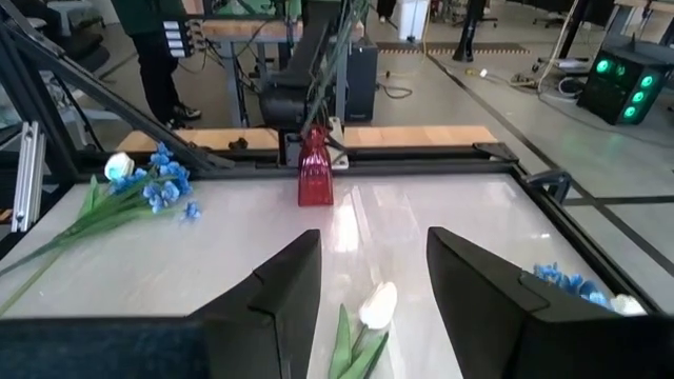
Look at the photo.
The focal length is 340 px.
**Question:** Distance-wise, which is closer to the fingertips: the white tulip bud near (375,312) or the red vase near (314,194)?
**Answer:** the white tulip bud

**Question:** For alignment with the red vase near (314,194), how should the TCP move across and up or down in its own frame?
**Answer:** 44 mm to the left, 129 mm down

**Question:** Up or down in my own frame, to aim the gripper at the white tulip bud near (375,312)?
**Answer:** down

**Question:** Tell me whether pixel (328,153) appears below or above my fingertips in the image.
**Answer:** above

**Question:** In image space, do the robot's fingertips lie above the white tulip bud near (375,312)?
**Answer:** yes

